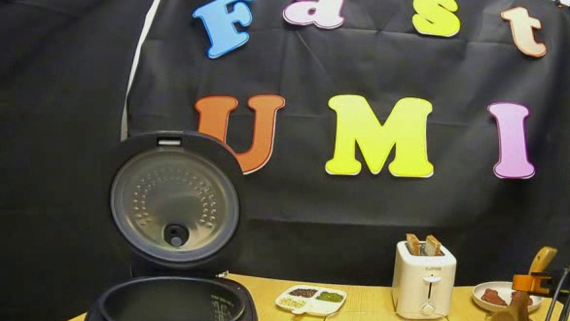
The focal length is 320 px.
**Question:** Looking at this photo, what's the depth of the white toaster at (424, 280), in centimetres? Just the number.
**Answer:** 49.9

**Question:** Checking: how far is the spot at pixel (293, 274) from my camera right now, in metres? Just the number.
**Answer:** 0.873

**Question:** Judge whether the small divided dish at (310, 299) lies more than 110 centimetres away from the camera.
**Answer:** no

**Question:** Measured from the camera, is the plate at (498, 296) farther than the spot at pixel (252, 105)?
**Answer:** no

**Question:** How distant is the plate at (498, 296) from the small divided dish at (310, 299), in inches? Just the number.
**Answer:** 17.7

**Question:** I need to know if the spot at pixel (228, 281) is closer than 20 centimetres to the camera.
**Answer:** no

